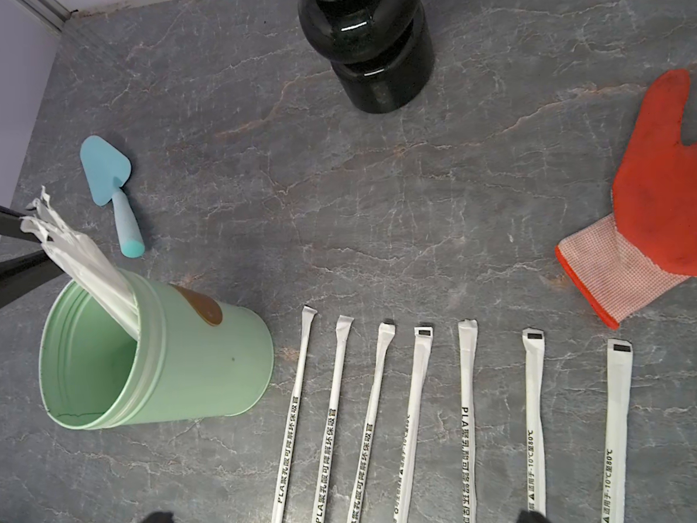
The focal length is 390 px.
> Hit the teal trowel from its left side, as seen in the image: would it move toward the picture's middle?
yes
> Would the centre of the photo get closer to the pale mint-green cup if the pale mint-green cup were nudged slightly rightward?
yes
